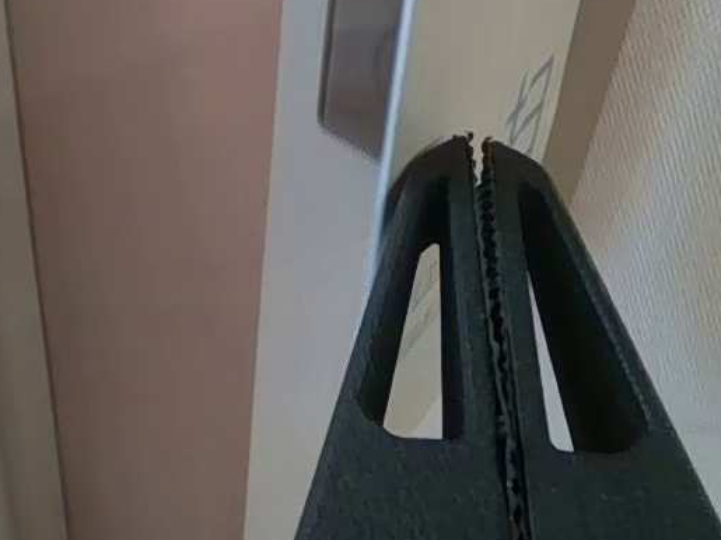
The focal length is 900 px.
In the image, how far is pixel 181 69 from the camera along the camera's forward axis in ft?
1.444

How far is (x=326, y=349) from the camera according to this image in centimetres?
31.4

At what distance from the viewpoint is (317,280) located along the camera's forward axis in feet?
0.990

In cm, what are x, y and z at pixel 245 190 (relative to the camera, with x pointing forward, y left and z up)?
(44.2, 5.6, 3.9)

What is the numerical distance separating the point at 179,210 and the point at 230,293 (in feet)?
0.173

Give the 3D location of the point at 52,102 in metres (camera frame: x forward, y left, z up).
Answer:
(0.557, 0.190, 0.104)

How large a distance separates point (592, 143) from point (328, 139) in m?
0.084

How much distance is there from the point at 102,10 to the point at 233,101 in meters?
0.108

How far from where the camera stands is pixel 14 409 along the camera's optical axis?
2.387ft

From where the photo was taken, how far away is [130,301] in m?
0.588

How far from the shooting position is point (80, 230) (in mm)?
602

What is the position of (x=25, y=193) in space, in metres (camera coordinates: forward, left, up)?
(0.642, 0.236, 0.055)

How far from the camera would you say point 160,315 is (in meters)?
0.566

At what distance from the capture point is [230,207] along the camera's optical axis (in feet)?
1.510

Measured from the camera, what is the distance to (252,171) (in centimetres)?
43.1
